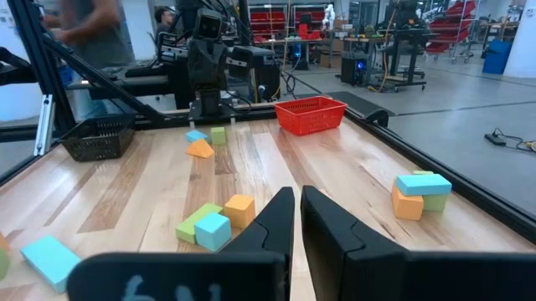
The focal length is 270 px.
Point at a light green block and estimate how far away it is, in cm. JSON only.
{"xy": [185, 232], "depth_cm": 32.5}
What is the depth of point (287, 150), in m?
0.57
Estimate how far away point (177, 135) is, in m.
0.67
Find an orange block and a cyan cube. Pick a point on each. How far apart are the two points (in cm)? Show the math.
Orange block: at (239, 209), depth: about 33.9 cm
Cyan cube: at (213, 227), depth: about 31.1 cm
Gap in the image plane: about 3.0 cm
Depth gap = 33.9 - 31.1 = 2.8 cm
Total distance = sqrt(gap in the image plane^2 + depth gap^2) = sqrt(3.0^2 + 2.8^2) = 4.1 cm
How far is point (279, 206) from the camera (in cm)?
8.4
